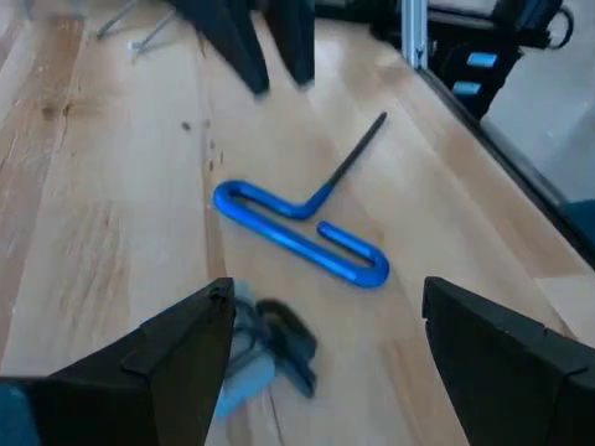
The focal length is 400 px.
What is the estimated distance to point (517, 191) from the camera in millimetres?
301

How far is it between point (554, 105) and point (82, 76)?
2.749 m

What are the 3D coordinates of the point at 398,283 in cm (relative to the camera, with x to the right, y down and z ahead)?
(5.4, 3.2, 21.3)

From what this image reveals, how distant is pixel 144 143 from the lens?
0.250m

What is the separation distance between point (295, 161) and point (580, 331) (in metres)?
0.192

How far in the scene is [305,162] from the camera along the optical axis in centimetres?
27.0

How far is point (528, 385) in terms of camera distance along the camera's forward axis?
66 millimetres

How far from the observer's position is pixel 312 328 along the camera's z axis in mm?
183

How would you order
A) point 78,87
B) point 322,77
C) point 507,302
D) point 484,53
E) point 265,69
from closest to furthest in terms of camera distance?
point 265,69
point 507,302
point 78,87
point 322,77
point 484,53

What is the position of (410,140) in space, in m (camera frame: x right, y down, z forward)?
(0.090, -0.066, 0.321)

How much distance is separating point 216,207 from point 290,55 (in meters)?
0.089

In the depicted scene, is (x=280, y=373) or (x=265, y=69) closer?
(x=280, y=373)

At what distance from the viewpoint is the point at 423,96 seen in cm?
38.4

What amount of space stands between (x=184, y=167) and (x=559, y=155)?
2.195 m

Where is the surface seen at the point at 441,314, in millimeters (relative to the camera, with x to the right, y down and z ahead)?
(34, 21, 94)

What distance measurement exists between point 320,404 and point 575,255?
0.208 m

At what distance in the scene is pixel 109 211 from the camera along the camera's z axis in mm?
207

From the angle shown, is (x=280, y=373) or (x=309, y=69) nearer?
(x=280, y=373)

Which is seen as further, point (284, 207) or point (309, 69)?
point (284, 207)

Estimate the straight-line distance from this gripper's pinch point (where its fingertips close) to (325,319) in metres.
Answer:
0.083

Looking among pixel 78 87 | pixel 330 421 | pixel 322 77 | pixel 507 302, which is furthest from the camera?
pixel 322 77

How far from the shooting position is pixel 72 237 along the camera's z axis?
19.1 cm

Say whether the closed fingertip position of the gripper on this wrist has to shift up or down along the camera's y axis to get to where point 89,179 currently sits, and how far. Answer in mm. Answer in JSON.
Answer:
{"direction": "up", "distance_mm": 44}

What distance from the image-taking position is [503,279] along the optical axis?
23.1cm

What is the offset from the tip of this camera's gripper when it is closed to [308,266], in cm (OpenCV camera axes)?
(-0.5, 0.3, 9.9)

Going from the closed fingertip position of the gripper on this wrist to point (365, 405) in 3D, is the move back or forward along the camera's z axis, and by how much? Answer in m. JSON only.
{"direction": "forward", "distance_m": 0.053}

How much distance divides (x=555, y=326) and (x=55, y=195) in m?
0.274
